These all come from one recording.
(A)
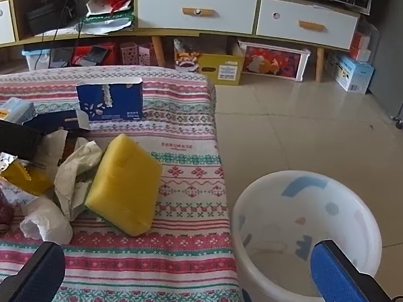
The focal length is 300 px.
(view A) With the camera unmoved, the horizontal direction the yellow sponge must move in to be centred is right.
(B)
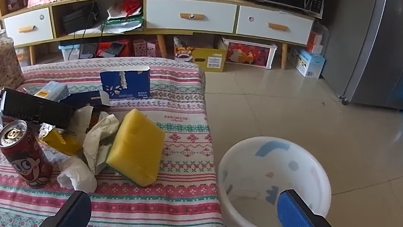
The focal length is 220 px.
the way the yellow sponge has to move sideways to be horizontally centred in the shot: right.
